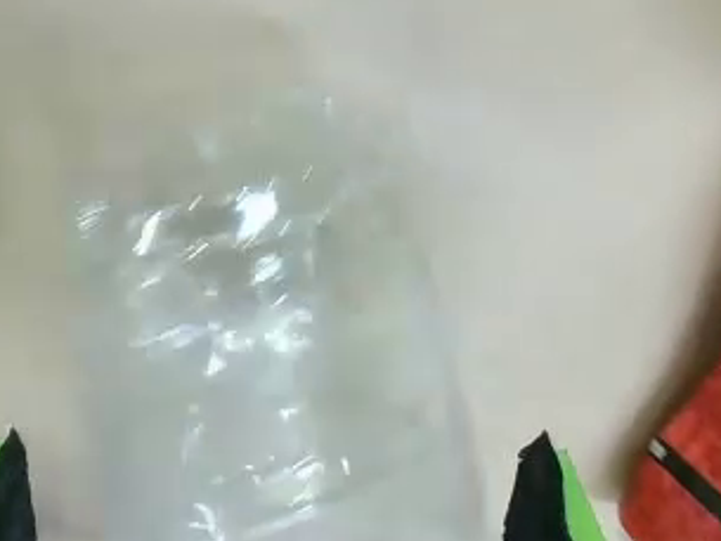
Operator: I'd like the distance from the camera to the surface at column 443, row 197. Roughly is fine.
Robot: 7 in
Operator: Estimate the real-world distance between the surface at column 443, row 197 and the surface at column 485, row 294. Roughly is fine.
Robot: 1 in
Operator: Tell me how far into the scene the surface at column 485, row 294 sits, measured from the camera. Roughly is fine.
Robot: 8 in
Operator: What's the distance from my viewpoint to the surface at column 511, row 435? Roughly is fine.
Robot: 9 in
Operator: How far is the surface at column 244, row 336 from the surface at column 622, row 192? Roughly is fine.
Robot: 4 in
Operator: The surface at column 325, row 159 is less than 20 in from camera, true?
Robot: yes
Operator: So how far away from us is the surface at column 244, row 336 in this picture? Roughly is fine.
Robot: 7 in
